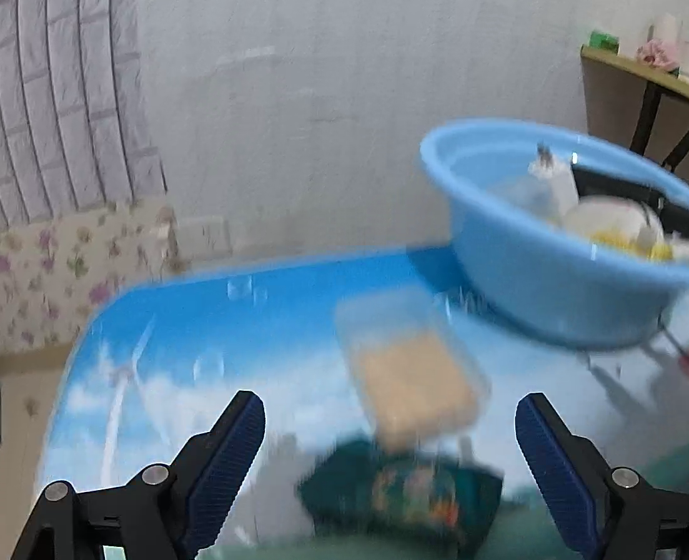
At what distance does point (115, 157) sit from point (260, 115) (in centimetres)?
29.6

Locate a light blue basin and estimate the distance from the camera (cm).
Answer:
(518, 275), 20.4 cm

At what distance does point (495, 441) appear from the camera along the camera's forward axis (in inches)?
6.99

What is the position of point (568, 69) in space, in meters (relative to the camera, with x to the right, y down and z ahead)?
(0.476, -0.475, 0.647)

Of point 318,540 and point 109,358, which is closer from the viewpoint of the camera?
point 318,540

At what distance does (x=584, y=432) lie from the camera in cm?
17.3

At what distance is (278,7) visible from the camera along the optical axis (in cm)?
52.0

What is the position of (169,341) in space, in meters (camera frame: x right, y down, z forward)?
(-0.124, 0.042, 0.248)

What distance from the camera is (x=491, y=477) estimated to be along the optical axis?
0.520 ft

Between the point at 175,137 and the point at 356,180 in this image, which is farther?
the point at 356,180

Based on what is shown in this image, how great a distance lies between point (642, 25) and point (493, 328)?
3.147ft

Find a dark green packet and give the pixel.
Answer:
[404, 500]

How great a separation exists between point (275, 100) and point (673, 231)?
63.1 cm

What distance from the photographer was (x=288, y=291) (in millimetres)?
284

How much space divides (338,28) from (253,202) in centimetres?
37.3

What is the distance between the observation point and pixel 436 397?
0.615 feet

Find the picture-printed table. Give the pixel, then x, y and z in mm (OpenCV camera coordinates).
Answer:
(186, 349), at (-108, 46, 242)

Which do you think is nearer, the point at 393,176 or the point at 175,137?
the point at 175,137

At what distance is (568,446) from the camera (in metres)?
0.072

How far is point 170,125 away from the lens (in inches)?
24.13
